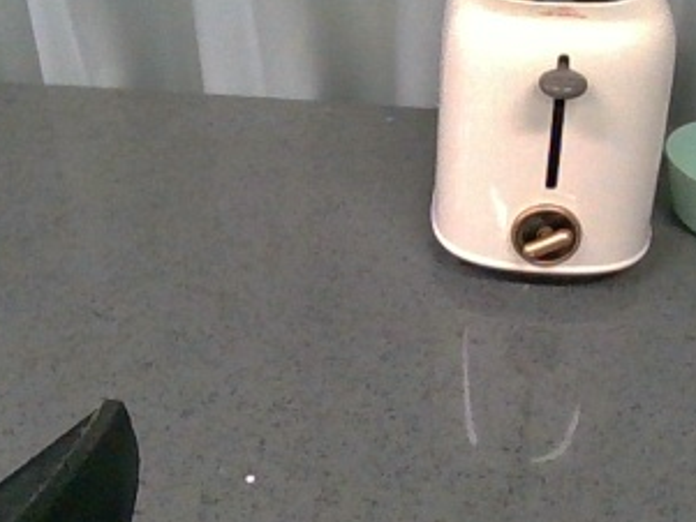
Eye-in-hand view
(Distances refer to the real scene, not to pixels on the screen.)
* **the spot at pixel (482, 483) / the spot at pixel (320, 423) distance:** 8.7 centimetres
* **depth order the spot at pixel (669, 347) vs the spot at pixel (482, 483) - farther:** the spot at pixel (669, 347)
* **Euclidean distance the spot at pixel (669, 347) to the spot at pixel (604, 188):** 9.6 centimetres
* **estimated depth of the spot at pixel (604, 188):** 50.3 centimetres
